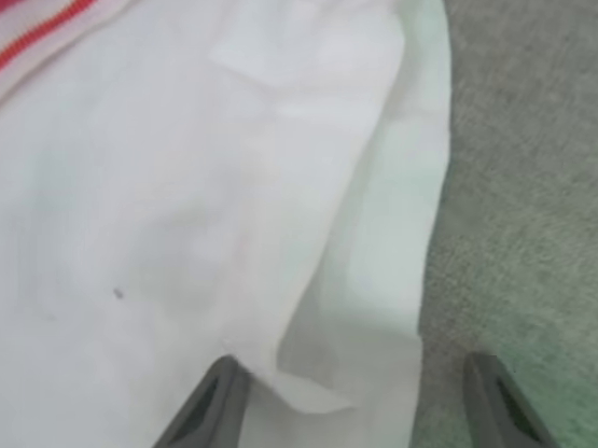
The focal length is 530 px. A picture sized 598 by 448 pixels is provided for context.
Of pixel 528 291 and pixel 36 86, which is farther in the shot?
pixel 36 86

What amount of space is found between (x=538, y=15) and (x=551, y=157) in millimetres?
32

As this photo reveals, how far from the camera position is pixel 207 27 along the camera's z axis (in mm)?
113

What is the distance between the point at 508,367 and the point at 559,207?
0.111ft

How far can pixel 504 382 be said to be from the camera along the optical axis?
0.301 feet

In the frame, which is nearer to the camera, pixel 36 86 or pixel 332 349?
pixel 332 349

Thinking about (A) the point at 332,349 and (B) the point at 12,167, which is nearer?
(A) the point at 332,349

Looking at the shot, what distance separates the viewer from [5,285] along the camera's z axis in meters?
0.117

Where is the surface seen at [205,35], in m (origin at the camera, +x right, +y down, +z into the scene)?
(-0.018, -0.037, 0.113)

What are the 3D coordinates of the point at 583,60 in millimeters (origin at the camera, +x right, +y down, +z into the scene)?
(60, -34, 112)

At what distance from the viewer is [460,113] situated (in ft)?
0.373

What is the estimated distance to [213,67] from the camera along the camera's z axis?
0.112 metres

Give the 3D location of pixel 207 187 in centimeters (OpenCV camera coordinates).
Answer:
(-1.8, -0.7, 10.7)

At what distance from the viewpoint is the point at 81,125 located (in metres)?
0.120

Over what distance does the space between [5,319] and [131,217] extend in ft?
0.120

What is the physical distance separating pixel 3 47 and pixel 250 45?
2.05 inches

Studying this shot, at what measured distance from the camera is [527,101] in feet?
0.366

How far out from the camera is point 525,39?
115 millimetres

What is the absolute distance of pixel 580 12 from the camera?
4.51 inches

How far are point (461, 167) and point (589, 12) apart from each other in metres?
0.044
